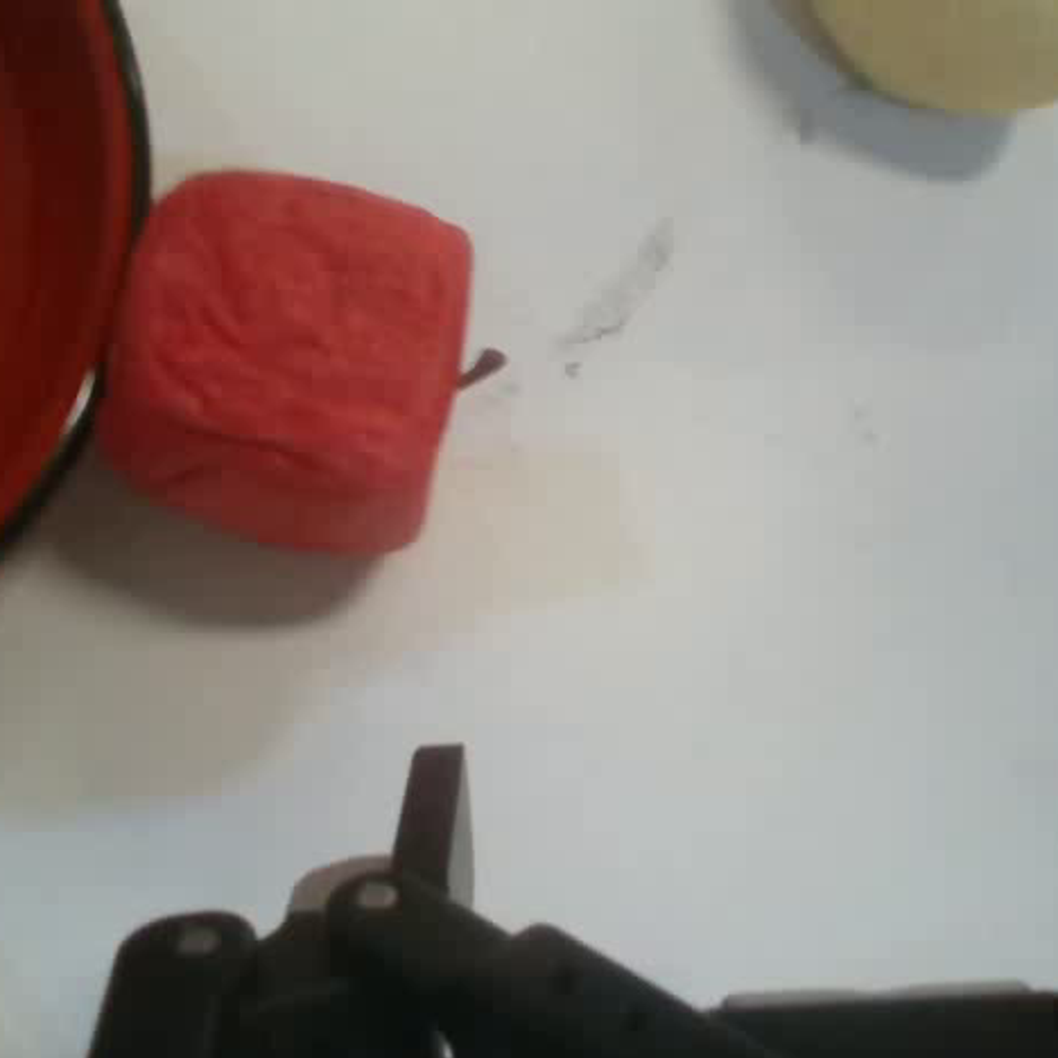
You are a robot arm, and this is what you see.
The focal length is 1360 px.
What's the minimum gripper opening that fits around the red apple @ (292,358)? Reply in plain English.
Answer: The red apple @ (292,358) measures 0.059 meters across.
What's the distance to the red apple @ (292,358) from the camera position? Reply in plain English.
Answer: From the lens, the red apple @ (292,358) is about 0.232 meters away.
